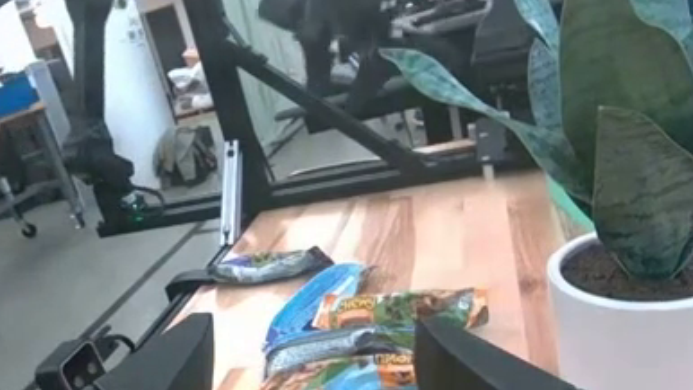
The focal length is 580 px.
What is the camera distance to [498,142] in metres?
0.766

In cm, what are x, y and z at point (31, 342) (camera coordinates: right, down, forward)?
(-147.5, 68.7, 251.7)

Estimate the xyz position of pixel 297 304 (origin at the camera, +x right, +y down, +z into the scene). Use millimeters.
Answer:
(-41, 90, 474)

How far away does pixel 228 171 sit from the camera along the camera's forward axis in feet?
2.538

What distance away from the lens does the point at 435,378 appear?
0.097 metres

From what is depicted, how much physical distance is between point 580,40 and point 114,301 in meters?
2.877

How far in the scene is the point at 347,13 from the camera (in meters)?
0.520

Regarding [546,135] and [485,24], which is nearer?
[546,135]

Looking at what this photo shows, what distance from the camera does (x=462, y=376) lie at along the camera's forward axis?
0.288ft

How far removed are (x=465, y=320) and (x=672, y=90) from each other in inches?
8.71

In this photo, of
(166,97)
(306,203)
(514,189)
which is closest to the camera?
(514,189)

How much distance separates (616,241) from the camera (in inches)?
11.35

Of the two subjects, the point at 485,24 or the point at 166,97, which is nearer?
the point at 485,24

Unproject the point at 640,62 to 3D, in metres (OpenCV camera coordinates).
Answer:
(0.113, -0.051, 0.250)

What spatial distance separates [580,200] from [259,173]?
0.576 meters

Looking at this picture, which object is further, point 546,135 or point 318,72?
point 318,72

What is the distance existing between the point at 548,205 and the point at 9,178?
4.480m

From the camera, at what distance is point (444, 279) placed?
51.9 cm

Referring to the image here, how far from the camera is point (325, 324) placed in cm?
45.0

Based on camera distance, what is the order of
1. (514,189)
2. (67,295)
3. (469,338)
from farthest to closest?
1. (67,295)
2. (514,189)
3. (469,338)

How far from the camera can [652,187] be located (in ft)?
0.844

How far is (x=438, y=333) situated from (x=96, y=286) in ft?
10.663
